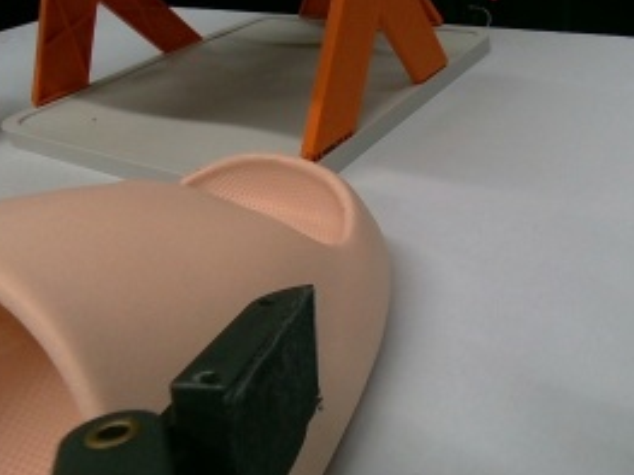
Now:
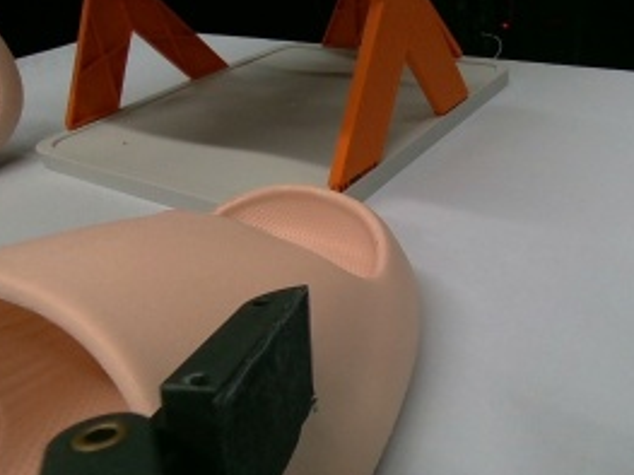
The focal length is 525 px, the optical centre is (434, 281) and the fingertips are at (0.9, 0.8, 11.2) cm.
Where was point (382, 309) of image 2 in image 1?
[348, 277]
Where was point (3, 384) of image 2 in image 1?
out of view
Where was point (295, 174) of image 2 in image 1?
[267, 146]
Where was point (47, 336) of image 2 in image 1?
out of view
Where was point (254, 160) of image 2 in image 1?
[226, 133]
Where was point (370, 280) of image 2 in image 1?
[336, 248]
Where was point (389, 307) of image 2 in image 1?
[356, 275]
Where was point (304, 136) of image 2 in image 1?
[279, 107]
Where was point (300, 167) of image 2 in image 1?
[273, 139]
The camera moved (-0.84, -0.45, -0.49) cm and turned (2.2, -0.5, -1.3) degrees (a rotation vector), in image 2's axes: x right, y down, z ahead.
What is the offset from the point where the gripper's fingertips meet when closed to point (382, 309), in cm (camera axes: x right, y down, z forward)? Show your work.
Match in image 1: (348, 277)
Lens distortion: small
Corrected for the turn = (348, 277) rotated by (-2.2, 0.5, 1.3) degrees = (353, 295)
Shift in x = 353 - 382 = -29 px
Pixels from centre = 353 - 434 = -81 px
Depth = (focal length * move right - pixels from centre * move ahead) / shift = (525 * (-0.84) - (-81) * (-0.49)) / (-29) = (-441 - 39.69) / (-29) = -480.69 / (-29) = 16.6 cm
Right of the camera = (x - centre x) * depth / focal length = (382 - 434) * 16.6 / 525 = -1.6 cm
Down from the camera = (y - centre y) * depth / focal length = (309 - 281) * 16.6 / 525 = 0.9 cm
From the fingertips = (right, down, depth) - fingertips = (-1.6, 0.9, 16.6) - (0.9, 0.8, 11.2) = (-2.5, 0.1, 5.4) cm
Would the fingertips close on that exact spot? no
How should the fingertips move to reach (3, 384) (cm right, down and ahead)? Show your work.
Match in image 1: out of view, so can't triangulate
Depth by eye ≈ 13.6 cm
Right of the camera = (x - centre x) * depth / focal length = (3 - 434) * 13.6 / 525 = -11.2 cm
Down from the camera = (y - centre y) * depth / focal length = (384 - 281) * 13.6 / 525 = 2.7 cm
From the fingertips = (right, down, depth) - fingertips = (-11.2, 2.7, 13.6) - (0.9, 0.8, 11.2) = (-12.1, 1.9, 2.4) cm
Would the fingertips close on that exact spot? no
